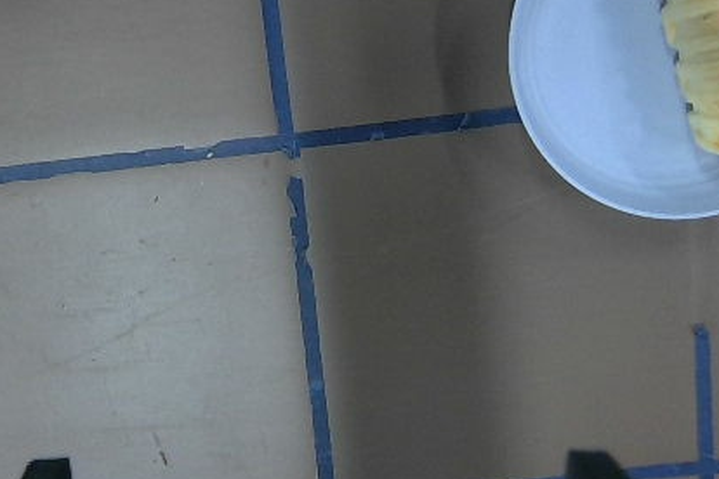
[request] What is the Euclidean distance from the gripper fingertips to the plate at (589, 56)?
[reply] About 38.4 cm.
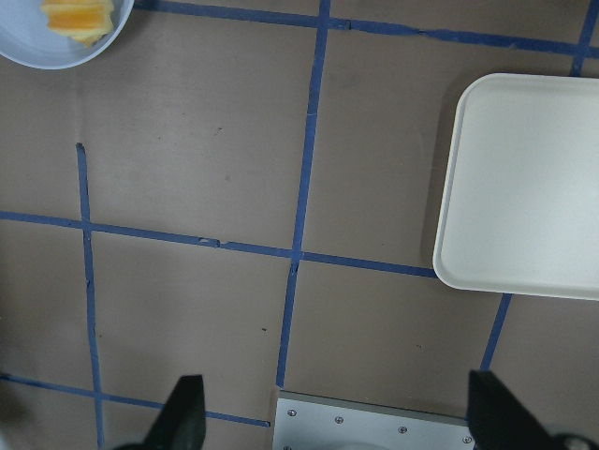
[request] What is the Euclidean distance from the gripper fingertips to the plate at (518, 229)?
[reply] About 36.5 cm.
